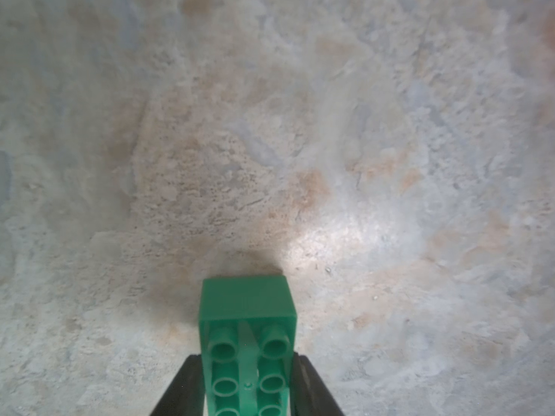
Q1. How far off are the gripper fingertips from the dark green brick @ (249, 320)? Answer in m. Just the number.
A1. 0.03

